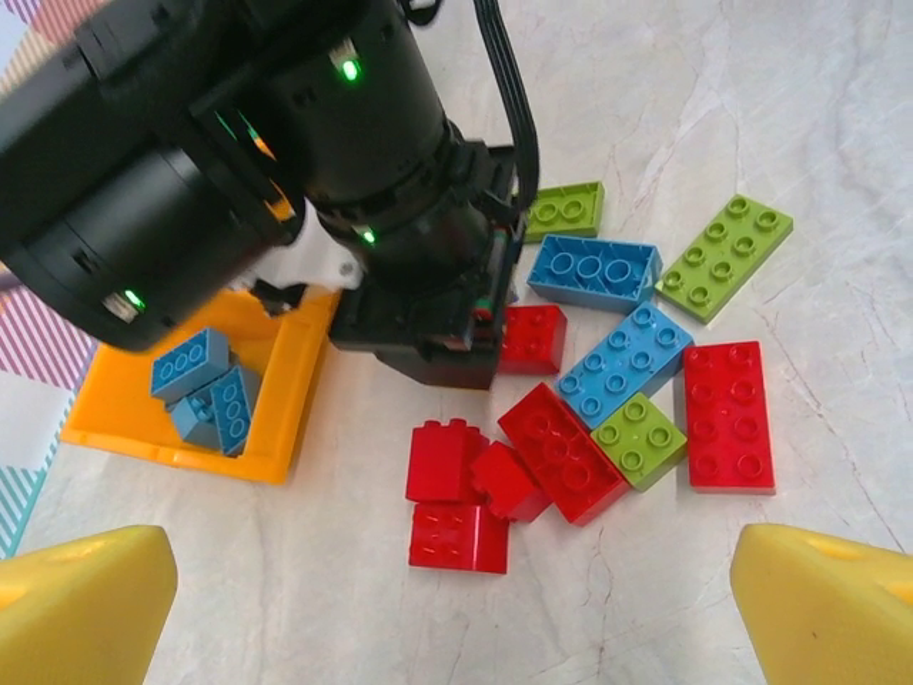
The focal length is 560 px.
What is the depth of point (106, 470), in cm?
49.7
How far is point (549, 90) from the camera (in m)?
0.39
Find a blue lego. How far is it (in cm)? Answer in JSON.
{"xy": [197, 360], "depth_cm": 40.5}
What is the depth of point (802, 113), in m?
0.29
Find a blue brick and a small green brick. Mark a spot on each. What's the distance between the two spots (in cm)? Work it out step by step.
Blue brick: at (638, 356), depth ~ 26.8 cm
Small green brick: at (746, 231), depth ~ 27.5 cm
Offset in the image plane ~ 8.3 cm
Depth offset = 27.5 - 26.8 = 0.7 cm
Total distance = sqrt(offset in the image plane**2 + depth offset**2) = sqrt(8.3**2 + 0.7**2) = 8.3 cm
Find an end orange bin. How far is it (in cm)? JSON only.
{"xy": [116, 417], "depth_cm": 41.8}
